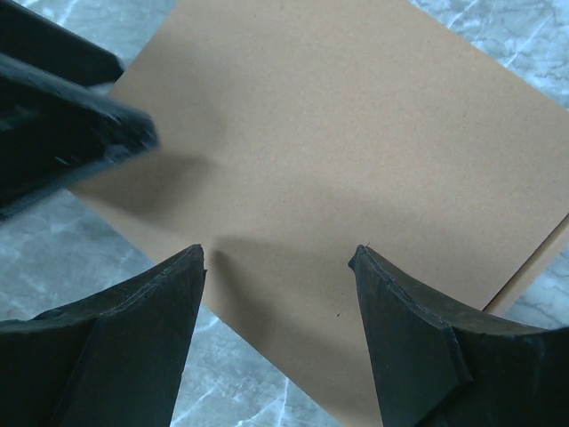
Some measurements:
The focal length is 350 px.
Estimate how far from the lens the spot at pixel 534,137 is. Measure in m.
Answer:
approx. 0.142 m
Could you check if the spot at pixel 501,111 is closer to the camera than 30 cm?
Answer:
yes
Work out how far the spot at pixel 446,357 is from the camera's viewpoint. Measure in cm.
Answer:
approx. 6.2 cm
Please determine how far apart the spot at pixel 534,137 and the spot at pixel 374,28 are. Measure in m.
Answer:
approx. 0.081 m
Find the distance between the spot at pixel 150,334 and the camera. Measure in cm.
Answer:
approx. 9.4 cm
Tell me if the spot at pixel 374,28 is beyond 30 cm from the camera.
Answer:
no
